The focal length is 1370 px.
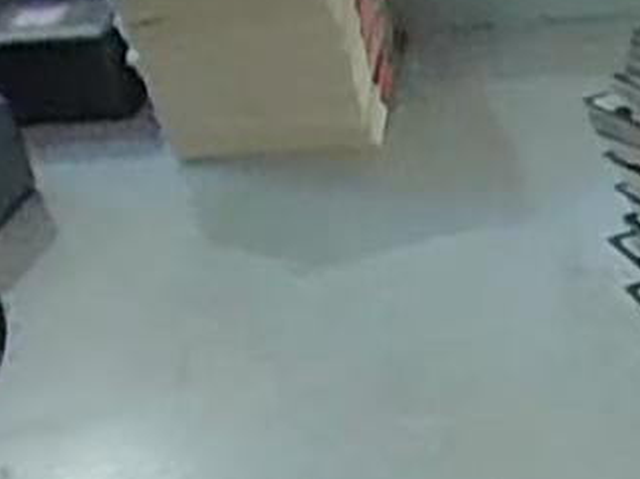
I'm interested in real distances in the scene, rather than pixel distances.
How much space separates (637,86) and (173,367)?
214 mm

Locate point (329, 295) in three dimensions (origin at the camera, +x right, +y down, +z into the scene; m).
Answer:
(0.004, 0.023, 0.554)

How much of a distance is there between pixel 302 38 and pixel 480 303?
17.7 centimetres

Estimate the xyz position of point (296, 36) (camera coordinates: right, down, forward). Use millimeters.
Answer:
(-11, -95, 647)

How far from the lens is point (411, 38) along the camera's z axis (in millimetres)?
756

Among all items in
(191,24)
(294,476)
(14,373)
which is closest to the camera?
(294,476)

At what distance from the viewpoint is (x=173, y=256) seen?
1.988ft

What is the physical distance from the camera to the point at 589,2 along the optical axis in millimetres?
734

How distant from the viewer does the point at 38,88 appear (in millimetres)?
726

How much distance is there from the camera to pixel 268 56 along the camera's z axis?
64.8cm

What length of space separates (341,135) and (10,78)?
186 mm

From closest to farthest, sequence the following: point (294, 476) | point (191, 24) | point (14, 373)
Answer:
1. point (294, 476)
2. point (14, 373)
3. point (191, 24)

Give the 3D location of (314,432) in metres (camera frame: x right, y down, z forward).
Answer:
(-0.002, 0.068, 0.487)

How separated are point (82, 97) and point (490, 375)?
319mm

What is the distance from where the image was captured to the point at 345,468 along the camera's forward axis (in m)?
0.47

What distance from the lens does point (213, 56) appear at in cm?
64.5

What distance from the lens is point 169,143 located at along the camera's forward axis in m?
0.68

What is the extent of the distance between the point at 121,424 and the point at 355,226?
14.7 centimetres

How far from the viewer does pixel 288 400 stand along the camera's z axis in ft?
1.65

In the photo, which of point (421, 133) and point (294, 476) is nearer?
point (294, 476)

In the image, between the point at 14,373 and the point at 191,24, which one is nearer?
the point at 14,373
